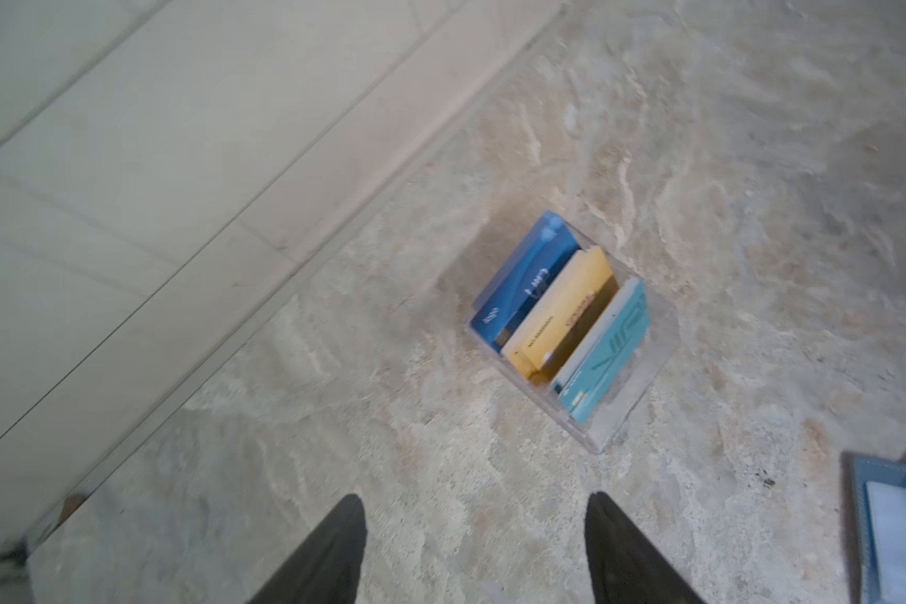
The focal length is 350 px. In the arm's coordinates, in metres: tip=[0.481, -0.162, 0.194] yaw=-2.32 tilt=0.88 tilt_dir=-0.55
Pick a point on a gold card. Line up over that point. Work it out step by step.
Gold card: at (565, 311)
Going straight down, the gripper lands at: (527, 480)
Gap right in the image ≈ 0.035 m
Gap up in the image ≈ 0.100 m
Image right, in the arm's axes = (cos(yaw), sin(yaw)) = (cos(-2.32), sin(-2.32)) = (-0.681, -0.732)
Image up, in the arm's axes = (-sin(yaw), cos(yaw)) = (0.732, -0.681)
Move = gap right * image right + gap up * image up = 0.035 * (-0.681, -0.732) + 0.100 * (0.732, -0.681) = (0.049, -0.094) m
Target = tip + move = (0.481, -0.162) + (0.049, -0.094) = (0.530, -0.256) m
Distance to move = sqrt(0.049^2 + (-0.094)^2) = 0.106 m
Lined up before moving (within 0.02 m)? 0.106 >= 0.02, so no
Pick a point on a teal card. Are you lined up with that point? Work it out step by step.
Teal card: at (608, 350)
Going straight down, the gripper lands at: (527, 480)
Gap right in the image ≈ 0.063 m
Gap up in the image ≈ 0.078 m
Image right, in the arm's axes = (cos(yaw), sin(yaw)) = (cos(-2.32), sin(-2.32)) = (-0.681, -0.732)
Image up, in the arm's axes = (-sin(yaw), cos(yaw)) = (0.732, -0.681)
Move = gap right * image right + gap up * image up = 0.063 * (-0.681, -0.732) + 0.078 * (0.732, -0.681) = (0.014, -0.099) m
Target = tip + move = (0.481, -0.162) + (0.014, -0.099) = (0.495, -0.261) m
Distance to move = sqrt(0.014^2 + (-0.099)^2) = 0.100 m
Lined up (within 0.02 m)? 0.100 >= 0.02, so no
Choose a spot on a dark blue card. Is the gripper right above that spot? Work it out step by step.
Dark blue card: at (527, 279)
Going straight down, the gripper lands at: (527, 480)
Gap right in the image ≈ 0.012 m
Gap up in the image ≈ 0.121 m
Image right, in the arm's axes = (cos(yaw), sin(yaw)) = (cos(-2.32), sin(-2.32)) = (-0.681, -0.732)
Image up, in the arm's axes = (-sin(yaw), cos(yaw)) = (0.732, -0.681)
Move = gap right * image right + gap up * image up = 0.012 * (-0.681, -0.732) + 0.121 * (0.732, -0.681) = (0.080, -0.091) m
Target = tip + move = (0.481, -0.162) + (0.080, -0.091) = (0.561, -0.253) m
Distance to move = sqrt(0.080^2 + (-0.091)^2) = 0.121 m
Lined up (within 0.02 m)? 0.121 >= 0.02, so no
